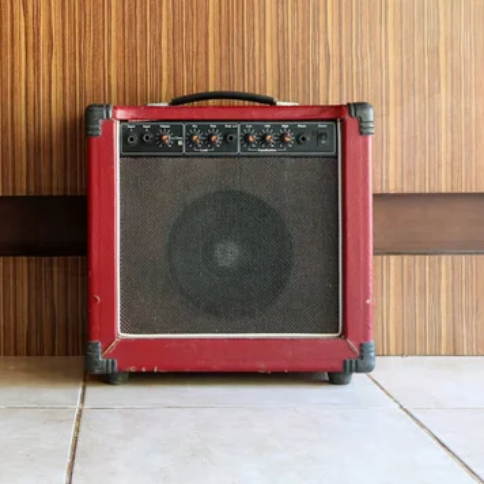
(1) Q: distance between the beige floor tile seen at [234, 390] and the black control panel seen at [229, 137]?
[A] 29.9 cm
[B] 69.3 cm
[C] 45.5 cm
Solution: A
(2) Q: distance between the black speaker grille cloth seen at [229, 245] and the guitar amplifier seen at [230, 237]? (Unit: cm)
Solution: 1.0 cm.
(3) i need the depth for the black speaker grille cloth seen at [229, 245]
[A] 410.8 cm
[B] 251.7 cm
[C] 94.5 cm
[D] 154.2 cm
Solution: D
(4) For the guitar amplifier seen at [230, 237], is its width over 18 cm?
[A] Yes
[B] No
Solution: A
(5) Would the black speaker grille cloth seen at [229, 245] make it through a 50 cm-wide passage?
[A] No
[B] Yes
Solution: B
